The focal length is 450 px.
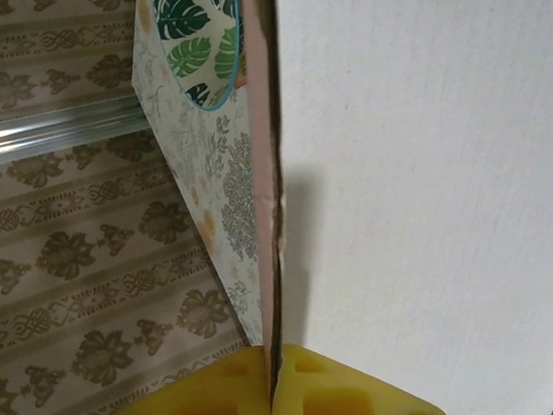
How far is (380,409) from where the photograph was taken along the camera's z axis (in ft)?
0.219

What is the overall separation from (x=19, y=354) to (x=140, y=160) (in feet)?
0.999

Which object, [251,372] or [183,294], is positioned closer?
[251,372]

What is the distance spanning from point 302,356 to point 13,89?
602 mm

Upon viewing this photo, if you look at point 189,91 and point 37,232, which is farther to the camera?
point 37,232

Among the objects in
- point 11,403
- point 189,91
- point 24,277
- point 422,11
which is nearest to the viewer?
point 422,11

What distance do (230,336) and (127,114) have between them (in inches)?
14.29

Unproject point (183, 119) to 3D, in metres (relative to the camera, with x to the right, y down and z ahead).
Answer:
(-0.103, -0.097, 0.485)

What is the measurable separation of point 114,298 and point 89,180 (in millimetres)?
175

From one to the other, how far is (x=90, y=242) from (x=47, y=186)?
0.102 meters

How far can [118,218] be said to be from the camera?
2.037 feet

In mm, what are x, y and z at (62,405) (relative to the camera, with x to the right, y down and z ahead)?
(-249, 230, 509)

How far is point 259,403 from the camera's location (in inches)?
2.72

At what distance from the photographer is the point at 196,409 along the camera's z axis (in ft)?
0.236

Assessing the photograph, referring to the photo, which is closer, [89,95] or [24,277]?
[24,277]

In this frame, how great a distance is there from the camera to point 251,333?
50.7 cm

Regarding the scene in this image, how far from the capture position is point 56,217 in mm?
595

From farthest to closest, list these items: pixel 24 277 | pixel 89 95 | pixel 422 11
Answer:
pixel 89 95, pixel 24 277, pixel 422 11

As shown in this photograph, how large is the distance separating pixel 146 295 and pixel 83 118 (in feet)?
0.900

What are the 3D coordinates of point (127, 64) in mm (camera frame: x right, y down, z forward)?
(-208, -199, 608)

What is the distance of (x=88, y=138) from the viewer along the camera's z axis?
64.9 cm

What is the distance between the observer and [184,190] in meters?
0.564

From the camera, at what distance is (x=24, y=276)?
0.553 m
